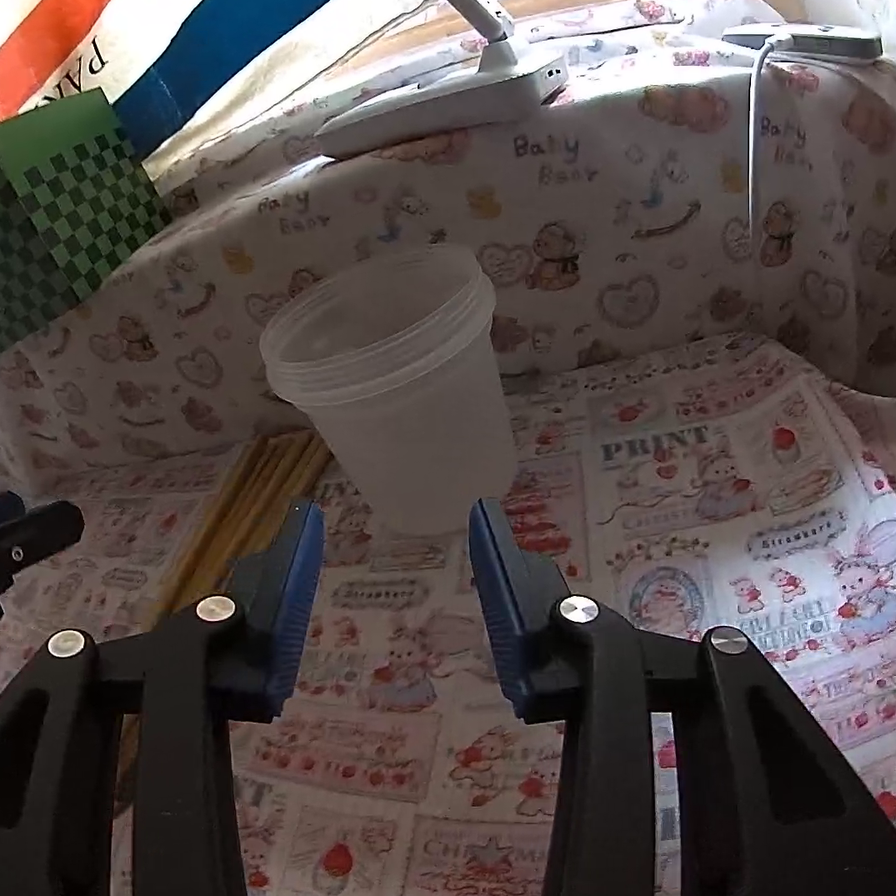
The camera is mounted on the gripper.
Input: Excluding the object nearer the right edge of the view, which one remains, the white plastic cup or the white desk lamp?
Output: The white plastic cup
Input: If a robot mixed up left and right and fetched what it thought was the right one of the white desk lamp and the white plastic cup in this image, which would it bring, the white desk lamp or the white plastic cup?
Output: The white plastic cup
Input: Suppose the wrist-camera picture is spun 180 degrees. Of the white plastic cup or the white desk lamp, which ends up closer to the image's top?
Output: The white plastic cup
